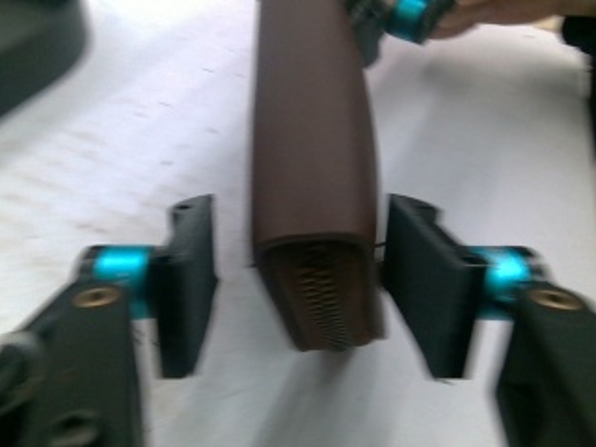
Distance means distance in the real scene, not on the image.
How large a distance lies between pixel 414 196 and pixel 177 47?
16.9 centimetres

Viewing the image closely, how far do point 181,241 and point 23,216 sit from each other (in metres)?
0.108

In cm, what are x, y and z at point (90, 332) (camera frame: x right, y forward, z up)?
(-3.2, 5.9, -1.7)

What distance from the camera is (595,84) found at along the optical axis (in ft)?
1.039

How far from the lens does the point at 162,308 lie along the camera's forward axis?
0.079 m

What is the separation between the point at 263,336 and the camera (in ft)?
0.465

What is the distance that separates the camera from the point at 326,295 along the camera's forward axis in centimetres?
9.6

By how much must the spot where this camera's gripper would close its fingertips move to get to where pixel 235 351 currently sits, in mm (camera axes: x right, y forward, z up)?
(-21, 22, -36)

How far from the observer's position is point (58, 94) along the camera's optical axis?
201mm

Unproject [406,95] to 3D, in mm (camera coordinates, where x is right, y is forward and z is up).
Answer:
(67, 256, 79)

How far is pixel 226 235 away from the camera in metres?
0.165

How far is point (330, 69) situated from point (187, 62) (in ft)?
0.553

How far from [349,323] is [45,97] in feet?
0.634

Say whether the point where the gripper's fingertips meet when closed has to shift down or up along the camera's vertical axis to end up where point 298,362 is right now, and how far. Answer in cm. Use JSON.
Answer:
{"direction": "down", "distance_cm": 4.0}

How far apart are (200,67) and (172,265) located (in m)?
0.192

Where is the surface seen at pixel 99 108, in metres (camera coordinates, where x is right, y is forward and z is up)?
(-0.102, 0.199, 0.059)

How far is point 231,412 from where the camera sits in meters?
0.124

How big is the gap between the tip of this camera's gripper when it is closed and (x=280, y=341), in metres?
0.044

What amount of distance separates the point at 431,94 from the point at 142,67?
0.177 meters

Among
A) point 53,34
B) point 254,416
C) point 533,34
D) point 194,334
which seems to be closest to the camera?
point 194,334

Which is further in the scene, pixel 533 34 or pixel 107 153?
pixel 533 34

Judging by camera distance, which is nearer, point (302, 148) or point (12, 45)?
point (302, 148)

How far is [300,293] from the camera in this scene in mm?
103

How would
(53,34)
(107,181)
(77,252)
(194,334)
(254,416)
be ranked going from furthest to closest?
(53,34) → (107,181) → (77,252) → (254,416) → (194,334)

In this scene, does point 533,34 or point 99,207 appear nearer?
point 99,207

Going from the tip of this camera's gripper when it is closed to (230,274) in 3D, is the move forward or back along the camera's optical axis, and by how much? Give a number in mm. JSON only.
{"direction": "forward", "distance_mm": 40}

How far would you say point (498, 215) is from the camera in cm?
20.4
